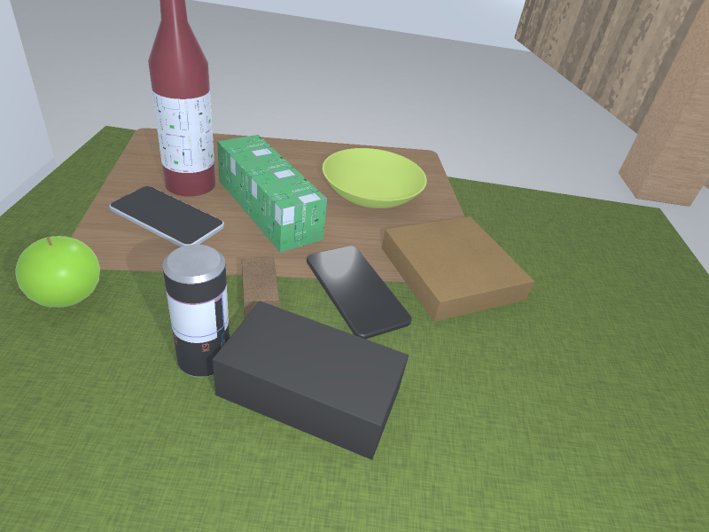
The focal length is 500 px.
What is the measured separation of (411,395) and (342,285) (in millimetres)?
171

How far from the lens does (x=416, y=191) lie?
797 millimetres

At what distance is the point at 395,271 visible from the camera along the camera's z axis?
67.5 centimetres

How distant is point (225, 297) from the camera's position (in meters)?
0.46

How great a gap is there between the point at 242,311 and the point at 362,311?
0.460 feet

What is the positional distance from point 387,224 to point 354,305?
0.20 m

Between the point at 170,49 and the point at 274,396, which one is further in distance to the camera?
the point at 170,49

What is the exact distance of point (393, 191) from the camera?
32.77 inches

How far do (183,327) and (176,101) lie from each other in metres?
0.35

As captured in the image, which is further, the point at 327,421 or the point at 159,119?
the point at 159,119

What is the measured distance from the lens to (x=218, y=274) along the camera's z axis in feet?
1.43

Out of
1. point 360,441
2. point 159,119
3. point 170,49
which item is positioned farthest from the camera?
point 159,119

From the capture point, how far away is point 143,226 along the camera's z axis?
0.68 meters

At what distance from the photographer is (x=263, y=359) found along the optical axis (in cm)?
46.3

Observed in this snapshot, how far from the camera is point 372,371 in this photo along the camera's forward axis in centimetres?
46.8

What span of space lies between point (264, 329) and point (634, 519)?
377mm

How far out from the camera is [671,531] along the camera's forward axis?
1.445ft

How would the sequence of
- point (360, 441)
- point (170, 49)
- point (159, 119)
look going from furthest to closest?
point (159, 119), point (170, 49), point (360, 441)

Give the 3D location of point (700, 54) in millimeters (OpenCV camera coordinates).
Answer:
(1557, -951, 2249)

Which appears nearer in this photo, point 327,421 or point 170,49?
point 327,421

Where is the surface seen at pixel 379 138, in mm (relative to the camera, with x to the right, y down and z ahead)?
(141, -711, 2796)

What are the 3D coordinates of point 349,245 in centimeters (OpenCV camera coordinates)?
(-0.7, -3.0, 70.8)

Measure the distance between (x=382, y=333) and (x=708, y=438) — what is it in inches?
14.08
